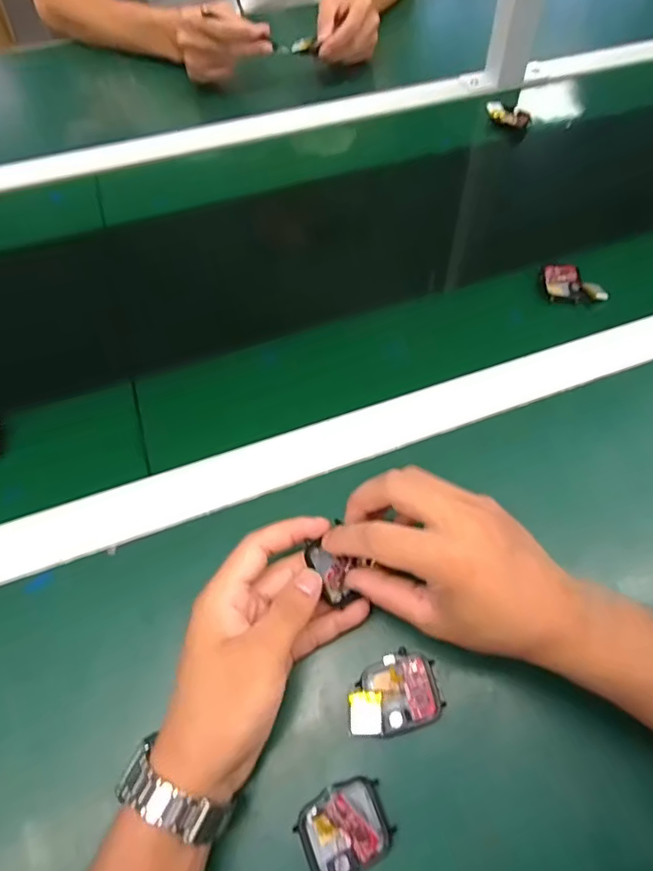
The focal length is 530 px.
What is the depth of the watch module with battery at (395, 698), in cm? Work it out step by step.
Endpoints: (347, 701), (444, 702)
Real size ≈ 5.8 cm
Size in pixels = √((444 - 347)² + (702 - 701)²) = 97 px
Depth = focal length · real size / size in pixels = 530 · 5.8 / 97 = 31.7 cm
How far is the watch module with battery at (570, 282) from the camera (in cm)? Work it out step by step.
Endpoints: (542, 291), (607, 291)
Real size ≈ 6.1 cm
Size in pixels = 607 - 542 = 65 px
Depth = focal length · real size / size in pixels = 530 · 6.1 / 65 = 49.7 cm
